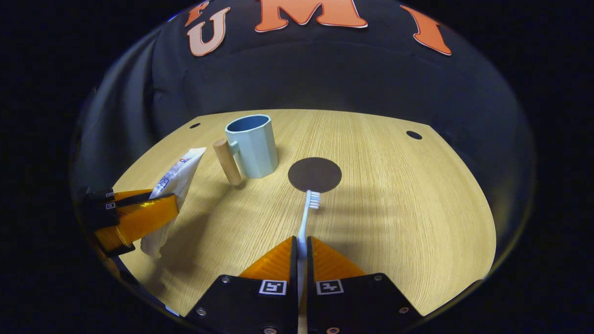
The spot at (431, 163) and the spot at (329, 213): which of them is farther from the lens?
The farther one is the spot at (431, 163).
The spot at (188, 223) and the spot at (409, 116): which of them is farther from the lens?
The farther one is the spot at (409, 116).
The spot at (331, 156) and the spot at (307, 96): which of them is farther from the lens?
The farther one is the spot at (307, 96).
